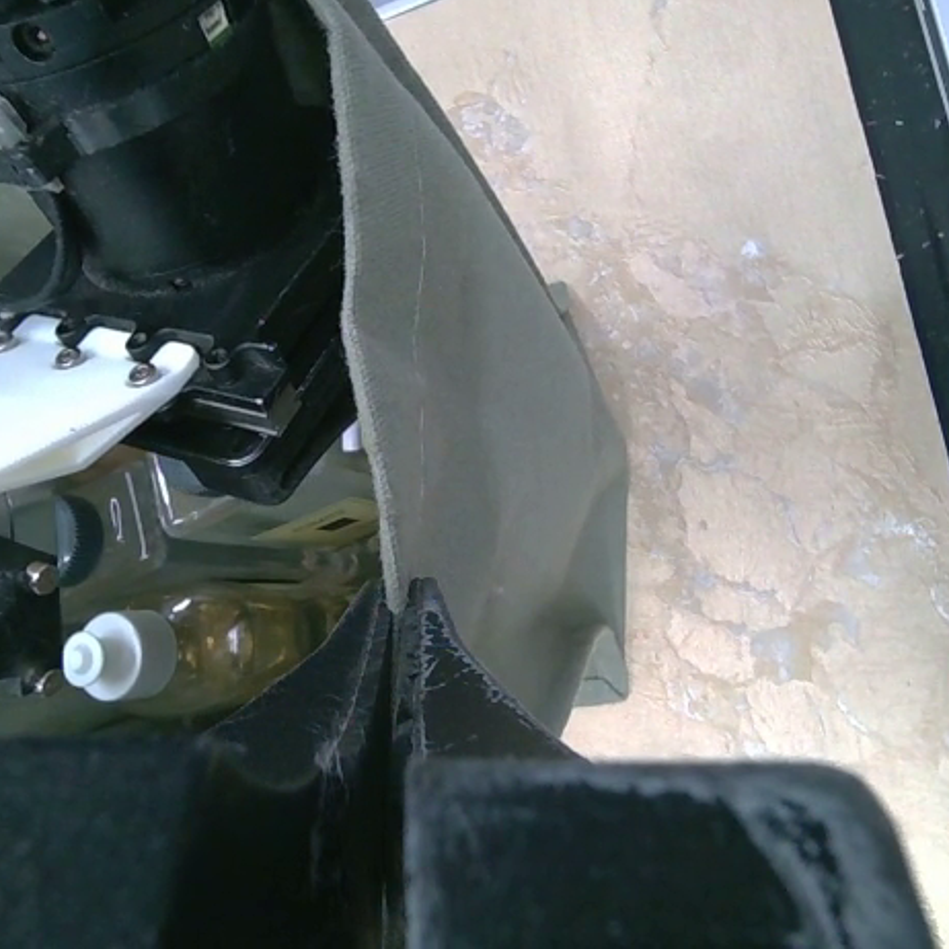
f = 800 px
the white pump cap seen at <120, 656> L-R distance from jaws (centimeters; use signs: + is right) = -10.2
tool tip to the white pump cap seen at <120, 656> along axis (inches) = 2.0
